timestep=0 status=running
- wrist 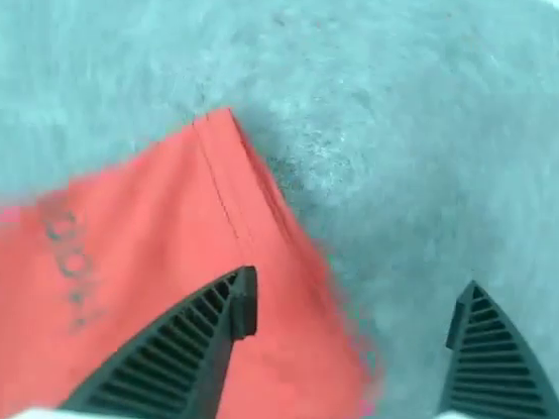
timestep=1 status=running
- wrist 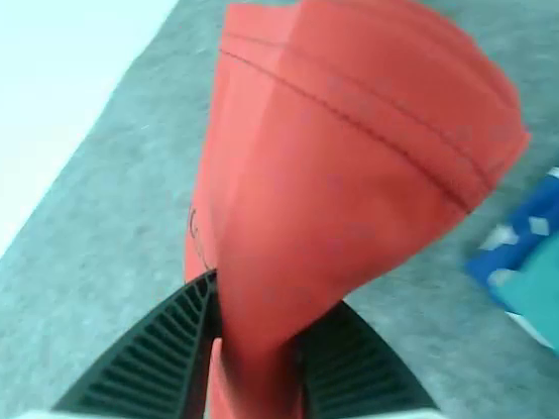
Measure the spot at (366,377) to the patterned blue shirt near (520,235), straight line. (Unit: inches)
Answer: 6.6 inches
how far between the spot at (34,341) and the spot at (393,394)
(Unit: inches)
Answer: 15.0 inches
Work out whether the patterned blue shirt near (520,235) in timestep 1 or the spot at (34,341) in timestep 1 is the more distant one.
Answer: the spot at (34,341) in timestep 1
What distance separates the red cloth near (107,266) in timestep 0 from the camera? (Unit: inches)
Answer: 8.0 inches
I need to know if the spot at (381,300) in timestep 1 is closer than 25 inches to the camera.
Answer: yep
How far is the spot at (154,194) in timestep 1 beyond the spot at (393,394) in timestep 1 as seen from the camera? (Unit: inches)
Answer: 10.2 inches
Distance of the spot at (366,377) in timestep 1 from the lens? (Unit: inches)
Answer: 3.5 inches
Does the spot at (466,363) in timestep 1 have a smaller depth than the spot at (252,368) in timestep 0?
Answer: nope
